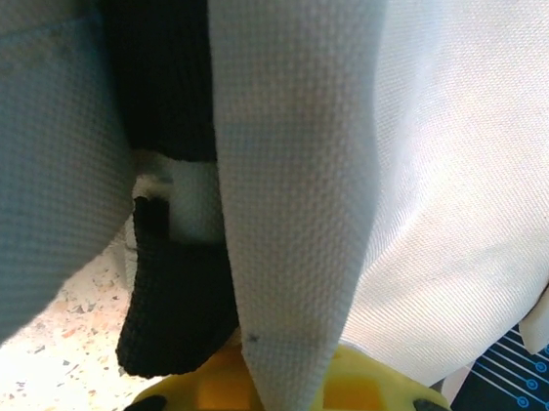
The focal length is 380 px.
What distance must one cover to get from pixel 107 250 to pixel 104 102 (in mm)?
51

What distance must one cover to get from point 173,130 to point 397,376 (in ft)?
0.193

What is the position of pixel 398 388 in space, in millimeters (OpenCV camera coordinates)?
(21, 32, 64)

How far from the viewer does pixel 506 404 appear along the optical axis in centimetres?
67.6

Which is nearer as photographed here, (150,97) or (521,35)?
(150,97)

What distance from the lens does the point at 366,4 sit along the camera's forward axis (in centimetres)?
4.7

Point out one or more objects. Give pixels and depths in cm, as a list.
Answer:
- student bag [293,178]: 5.3 cm

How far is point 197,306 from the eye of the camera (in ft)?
0.235

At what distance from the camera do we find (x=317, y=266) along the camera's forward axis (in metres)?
0.056

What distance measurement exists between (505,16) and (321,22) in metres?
0.090

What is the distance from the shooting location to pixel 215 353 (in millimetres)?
76

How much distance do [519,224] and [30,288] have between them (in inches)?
5.89

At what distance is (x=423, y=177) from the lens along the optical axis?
113 mm

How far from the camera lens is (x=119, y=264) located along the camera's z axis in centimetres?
10.4

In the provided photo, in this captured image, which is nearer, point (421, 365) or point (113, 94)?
point (113, 94)

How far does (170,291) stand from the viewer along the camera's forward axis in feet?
0.235

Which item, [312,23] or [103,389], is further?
[103,389]

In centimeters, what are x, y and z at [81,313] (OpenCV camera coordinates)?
(-5.1, 2.9, 10.1)
